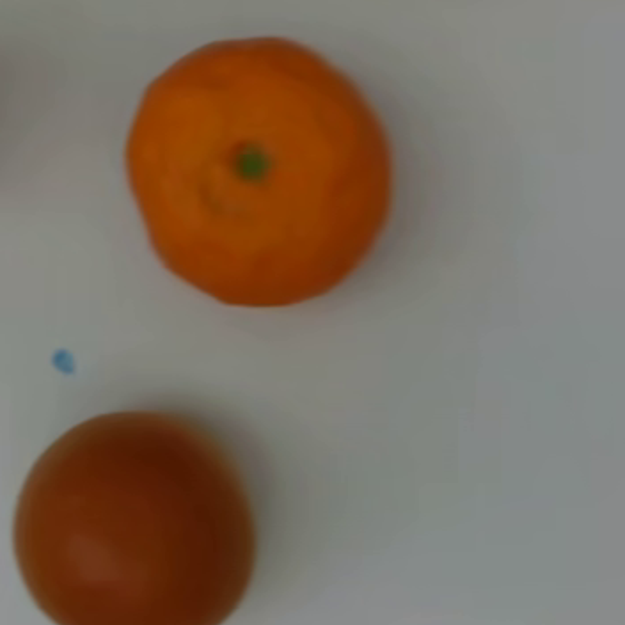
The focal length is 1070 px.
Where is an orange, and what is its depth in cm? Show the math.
Position in the image: (260, 162)
Edges: (258, 39), (258, 304)
Apparent size = 304 - 39 = 265 px
True size: about 7.2 cm
Distance from the camera = focal length * true size / apparent size = 1070 * 7.2 / 265 = 29.1 cm
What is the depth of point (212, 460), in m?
0.308
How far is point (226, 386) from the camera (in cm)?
32.7
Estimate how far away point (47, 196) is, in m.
0.334
